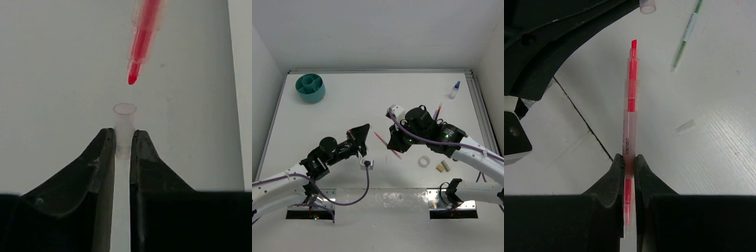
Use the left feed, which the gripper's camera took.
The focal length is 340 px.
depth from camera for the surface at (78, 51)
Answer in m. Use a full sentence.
Along the camera's viewing axis, the surface at (78, 51) is 0.714 m out.
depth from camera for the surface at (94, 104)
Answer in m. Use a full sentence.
Along the camera's viewing axis, the surface at (94, 104) is 0.714 m out.
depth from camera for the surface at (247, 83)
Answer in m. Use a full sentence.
Along the camera's viewing axis, the surface at (247, 83) is 0.604 m out.
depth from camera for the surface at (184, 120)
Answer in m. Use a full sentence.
Along the camera's viewing axis, the surface at (184, 120) is 0.724 m out.
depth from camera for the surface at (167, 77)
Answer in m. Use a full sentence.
Along the camera's viewing axis, the surface at (167, 77) is 0.724 m out.
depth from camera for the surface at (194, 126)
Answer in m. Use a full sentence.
Along the camera's viewing axis, the surface at (194, 126) is 0.724 m out.
